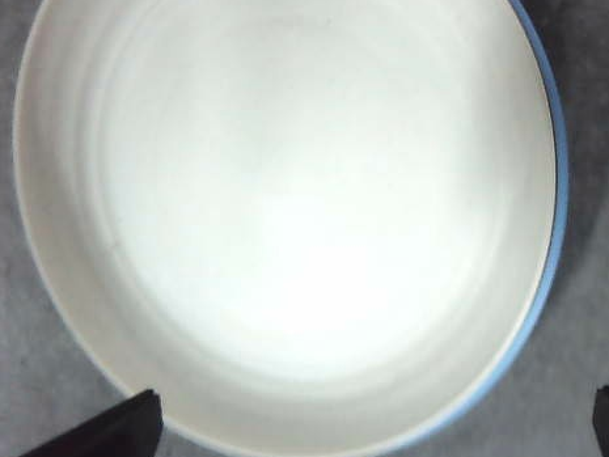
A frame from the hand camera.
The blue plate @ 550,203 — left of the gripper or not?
No.
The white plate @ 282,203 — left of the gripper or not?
Yes.
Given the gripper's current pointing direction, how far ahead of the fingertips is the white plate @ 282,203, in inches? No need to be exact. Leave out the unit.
5
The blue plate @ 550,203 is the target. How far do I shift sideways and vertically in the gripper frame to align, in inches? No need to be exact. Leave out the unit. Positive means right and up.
[2, 1]
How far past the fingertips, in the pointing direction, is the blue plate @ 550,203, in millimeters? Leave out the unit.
72
